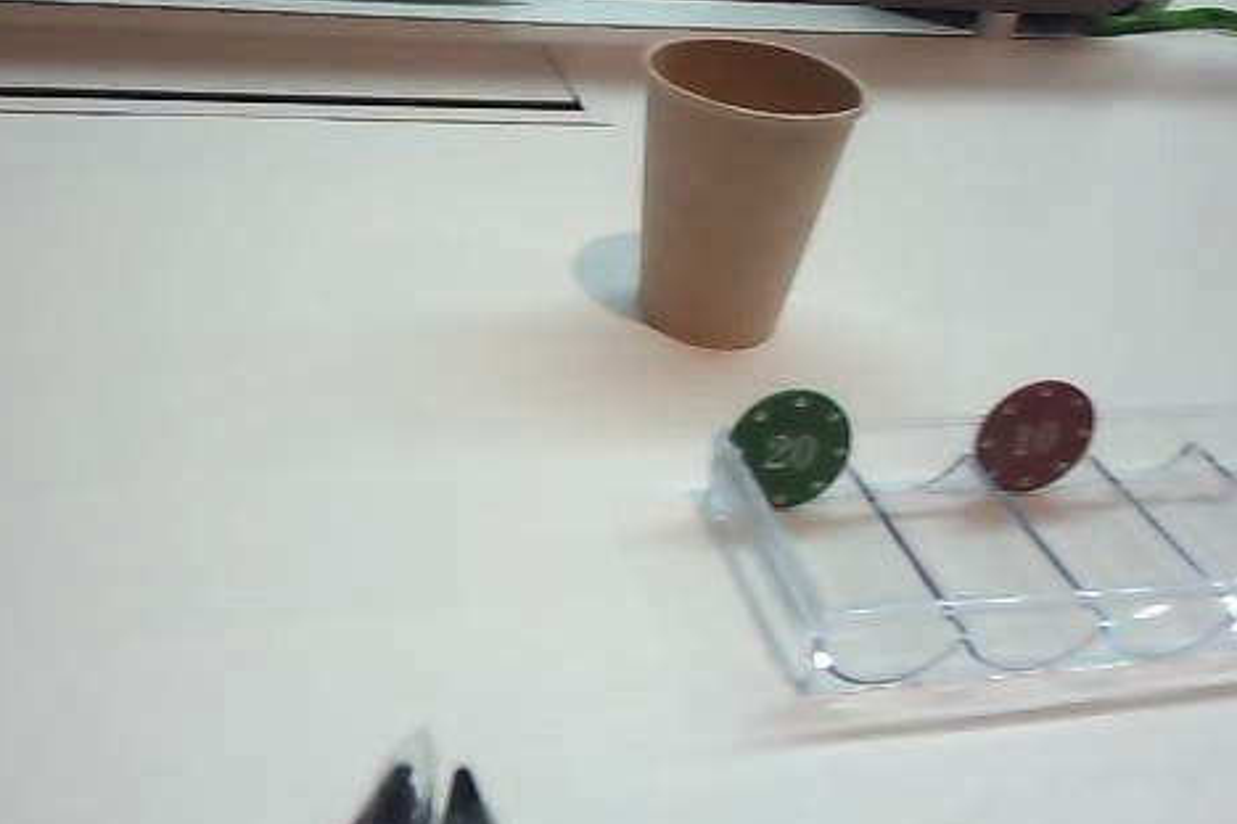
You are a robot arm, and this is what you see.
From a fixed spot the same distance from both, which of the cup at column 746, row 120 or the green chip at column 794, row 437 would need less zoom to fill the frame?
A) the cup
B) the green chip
A)

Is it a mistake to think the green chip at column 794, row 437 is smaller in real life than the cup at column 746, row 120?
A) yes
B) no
B)

